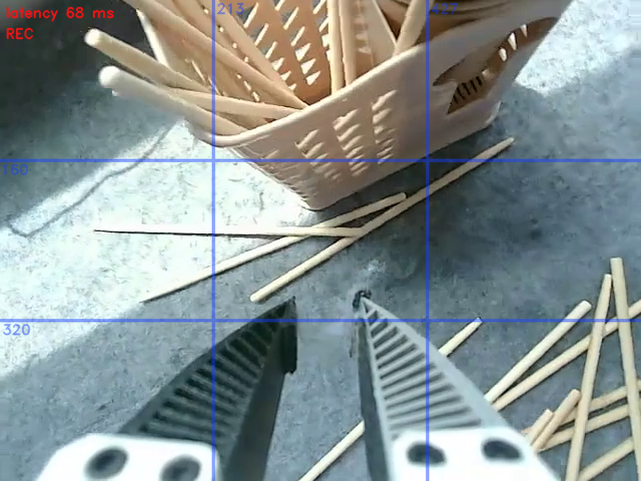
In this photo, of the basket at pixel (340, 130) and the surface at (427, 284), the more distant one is the surface at (427, 284).
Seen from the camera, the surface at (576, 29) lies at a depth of 10 inches.
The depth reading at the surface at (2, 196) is 13 inches.
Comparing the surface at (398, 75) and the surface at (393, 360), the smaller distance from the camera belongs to the surface at (393, 360).
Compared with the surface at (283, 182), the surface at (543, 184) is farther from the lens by 2 inches.
